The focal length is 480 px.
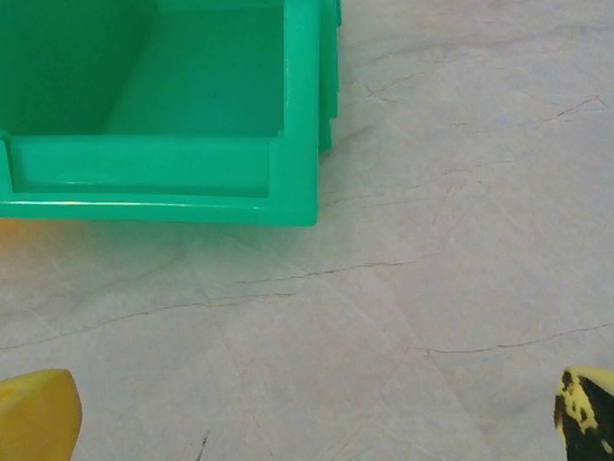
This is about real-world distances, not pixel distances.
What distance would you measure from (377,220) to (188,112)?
10.7 cm

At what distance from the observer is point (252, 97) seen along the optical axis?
0.23 meters

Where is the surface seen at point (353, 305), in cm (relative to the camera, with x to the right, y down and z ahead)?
(1.6, 2.6, 16.7)

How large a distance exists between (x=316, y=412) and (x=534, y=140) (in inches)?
5.53

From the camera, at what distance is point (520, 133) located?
20.2 cm

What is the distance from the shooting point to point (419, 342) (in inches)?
6.18

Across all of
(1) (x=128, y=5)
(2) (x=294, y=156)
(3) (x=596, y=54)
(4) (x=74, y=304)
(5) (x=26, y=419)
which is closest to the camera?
(5) (x=26, y=419)

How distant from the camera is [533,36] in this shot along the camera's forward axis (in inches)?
9.38

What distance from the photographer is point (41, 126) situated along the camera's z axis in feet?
0.61

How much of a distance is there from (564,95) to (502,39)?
1.87 inches

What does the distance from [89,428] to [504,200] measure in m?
0.17

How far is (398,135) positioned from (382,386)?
4.25 inches

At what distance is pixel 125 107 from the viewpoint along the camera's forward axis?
0.23 metres

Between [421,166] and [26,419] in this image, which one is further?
[421,166]

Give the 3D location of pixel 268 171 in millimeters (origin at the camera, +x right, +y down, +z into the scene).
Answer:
(-12, -19, 151)

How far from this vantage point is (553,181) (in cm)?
18.7

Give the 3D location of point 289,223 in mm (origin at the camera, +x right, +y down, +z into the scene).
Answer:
(-6, -2, 155)

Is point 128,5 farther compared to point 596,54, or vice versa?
point 128,5

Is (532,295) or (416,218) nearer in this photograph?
(532,295)

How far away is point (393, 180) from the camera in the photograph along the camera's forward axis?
0.20 m

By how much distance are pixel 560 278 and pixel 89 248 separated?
0.578ft

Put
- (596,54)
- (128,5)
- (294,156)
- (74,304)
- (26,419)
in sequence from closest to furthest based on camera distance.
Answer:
(26,419)
(294,156)
(74,304)
(596,54)
(128,5)

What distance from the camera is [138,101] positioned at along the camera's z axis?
236 millimetres
